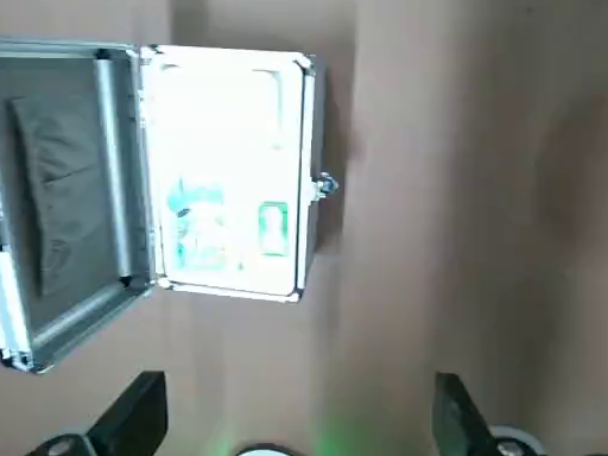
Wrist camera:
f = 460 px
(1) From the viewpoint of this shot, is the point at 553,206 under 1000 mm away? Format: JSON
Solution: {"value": true}
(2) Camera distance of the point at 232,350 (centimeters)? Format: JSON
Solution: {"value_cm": 68.1}
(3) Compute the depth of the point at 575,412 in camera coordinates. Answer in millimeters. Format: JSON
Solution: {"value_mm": 633}
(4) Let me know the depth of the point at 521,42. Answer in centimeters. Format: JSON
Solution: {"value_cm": 48.7}
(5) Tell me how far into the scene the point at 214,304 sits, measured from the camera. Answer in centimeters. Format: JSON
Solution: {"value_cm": 65.8}
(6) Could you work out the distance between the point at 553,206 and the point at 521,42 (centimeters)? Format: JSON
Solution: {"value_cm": 19.5}
